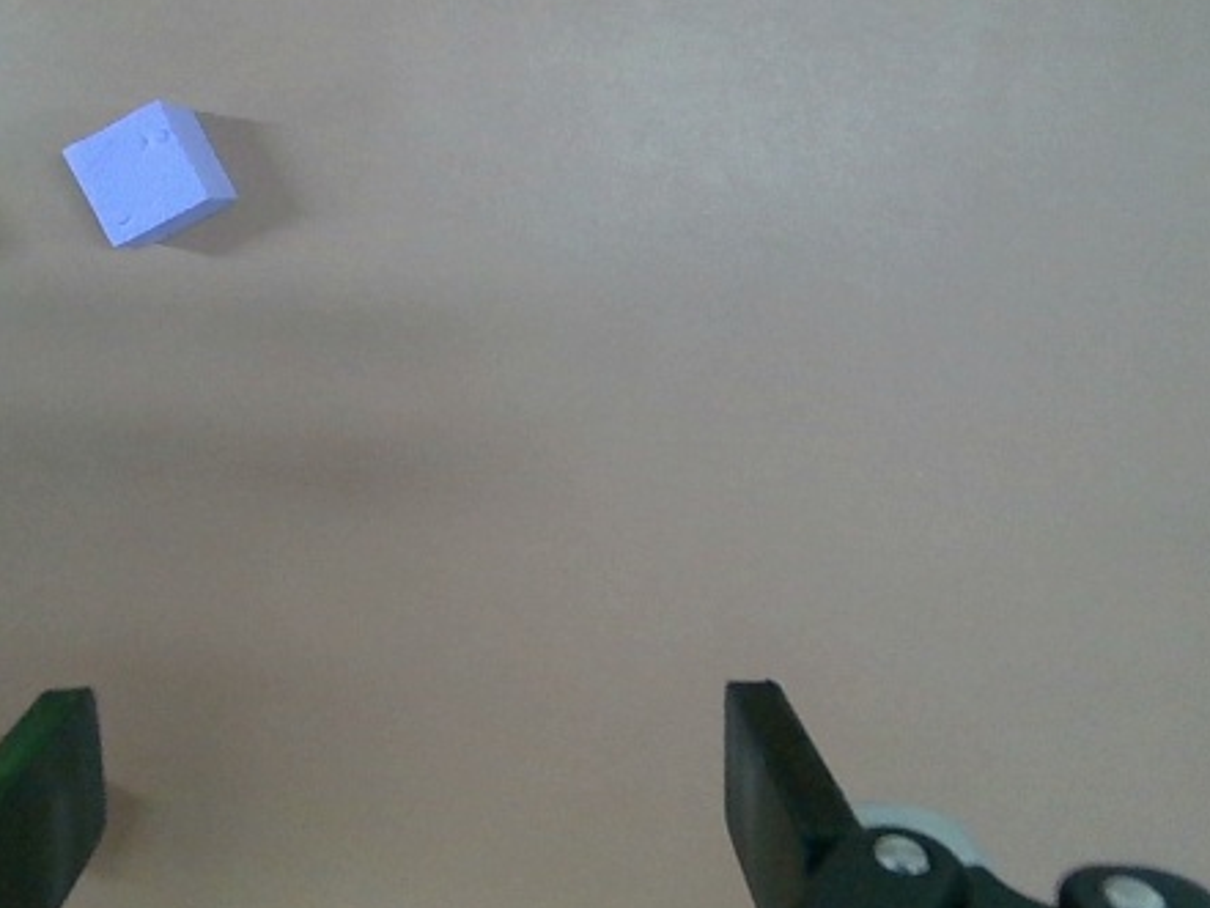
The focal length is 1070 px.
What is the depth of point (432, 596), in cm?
65.4
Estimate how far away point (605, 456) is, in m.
0.638
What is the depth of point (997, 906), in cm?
10.3
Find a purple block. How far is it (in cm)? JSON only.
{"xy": [155, 182], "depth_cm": 56.6}
